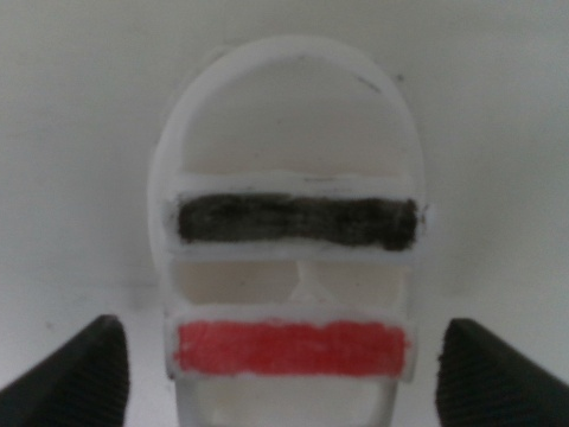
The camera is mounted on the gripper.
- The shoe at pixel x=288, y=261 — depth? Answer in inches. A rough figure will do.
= 4
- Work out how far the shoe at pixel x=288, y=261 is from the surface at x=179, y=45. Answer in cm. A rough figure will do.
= 6
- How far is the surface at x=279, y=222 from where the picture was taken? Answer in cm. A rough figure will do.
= 10
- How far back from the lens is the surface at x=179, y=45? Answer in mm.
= 121
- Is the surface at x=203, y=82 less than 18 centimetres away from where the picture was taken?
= Yes.
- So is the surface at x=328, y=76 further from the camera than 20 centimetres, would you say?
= No.
